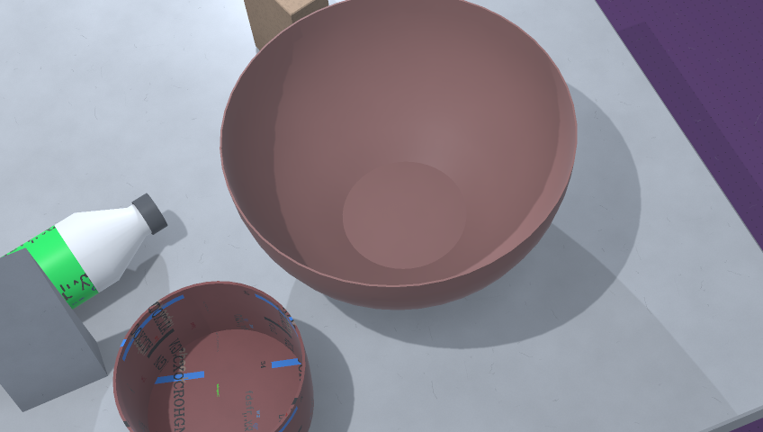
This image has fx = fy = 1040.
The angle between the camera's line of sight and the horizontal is 60°.
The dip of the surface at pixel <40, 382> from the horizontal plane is 79°.
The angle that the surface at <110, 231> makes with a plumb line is 55°.
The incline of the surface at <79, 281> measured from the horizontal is 63°.
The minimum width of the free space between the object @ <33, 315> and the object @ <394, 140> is 0.130m.
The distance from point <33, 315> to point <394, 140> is 0.308m.
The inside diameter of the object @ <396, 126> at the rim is 0.241m.
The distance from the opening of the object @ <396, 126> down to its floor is 0.118m.
